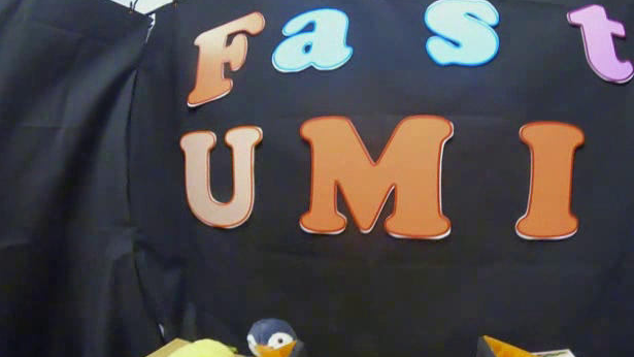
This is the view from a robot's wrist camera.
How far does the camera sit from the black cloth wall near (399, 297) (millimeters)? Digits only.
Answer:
732
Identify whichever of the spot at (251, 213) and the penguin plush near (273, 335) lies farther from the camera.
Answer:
spot at (251, 213)
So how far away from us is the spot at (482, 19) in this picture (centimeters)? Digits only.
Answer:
69.8
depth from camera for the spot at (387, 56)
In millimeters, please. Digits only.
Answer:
789
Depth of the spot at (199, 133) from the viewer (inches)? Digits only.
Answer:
40.3
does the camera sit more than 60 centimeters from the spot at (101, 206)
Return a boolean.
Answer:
true
